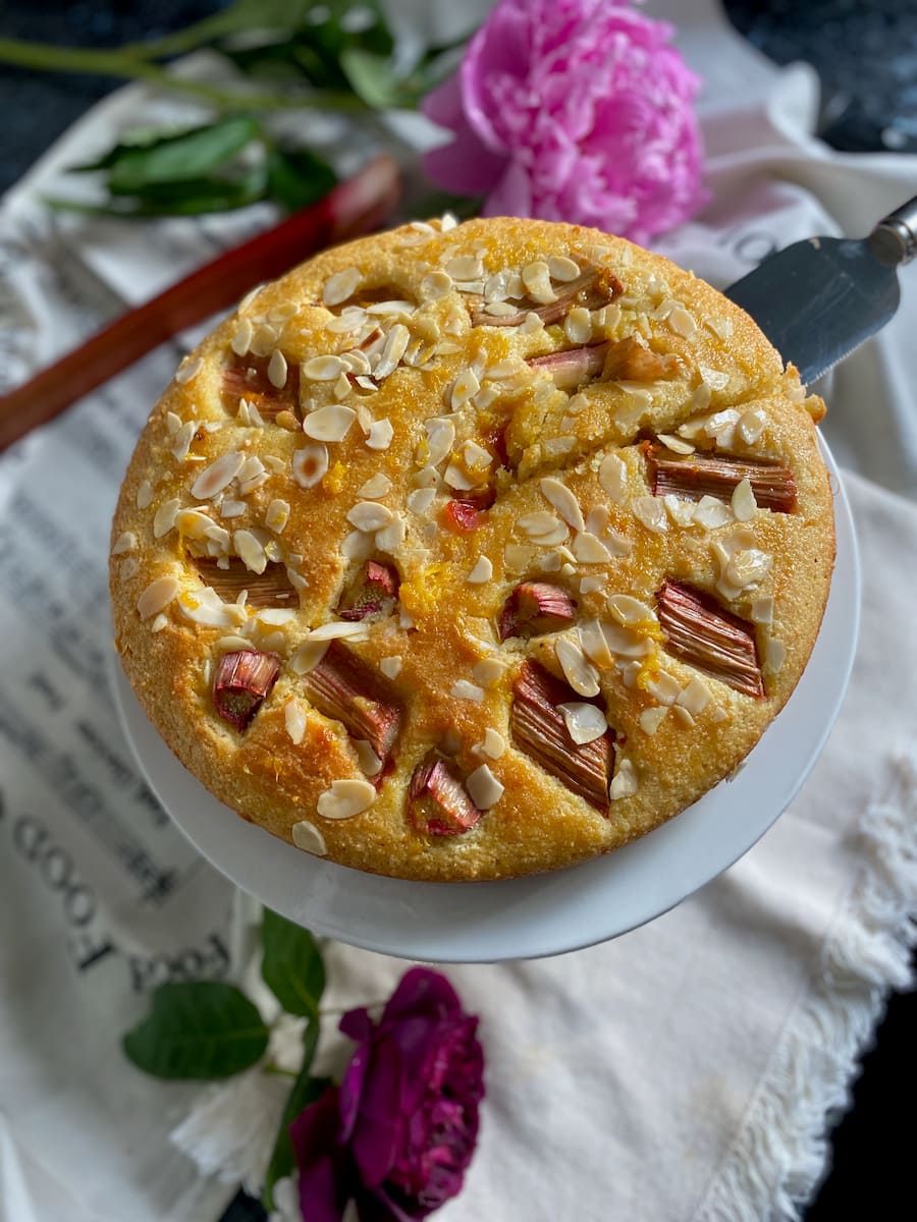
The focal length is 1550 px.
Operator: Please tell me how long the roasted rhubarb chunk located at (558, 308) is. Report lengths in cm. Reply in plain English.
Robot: It's 5.0 centimeters long.
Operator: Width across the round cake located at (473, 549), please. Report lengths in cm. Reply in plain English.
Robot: I'd estimate 22.4 centimeters.
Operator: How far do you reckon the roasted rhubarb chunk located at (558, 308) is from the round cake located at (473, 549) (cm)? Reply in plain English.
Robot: Just about 8.8 centimeters.
